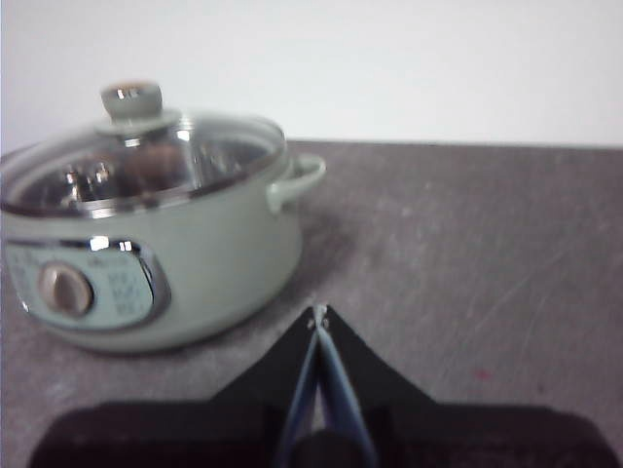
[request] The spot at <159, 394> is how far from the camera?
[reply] 32.1 centimeters
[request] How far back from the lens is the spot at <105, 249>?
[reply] 28.4 centimeters
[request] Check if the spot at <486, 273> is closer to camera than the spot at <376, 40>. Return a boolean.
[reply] true
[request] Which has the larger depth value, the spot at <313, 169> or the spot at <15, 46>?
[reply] the spot at <15, 46>
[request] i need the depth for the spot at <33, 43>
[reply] 92.1 centimeters
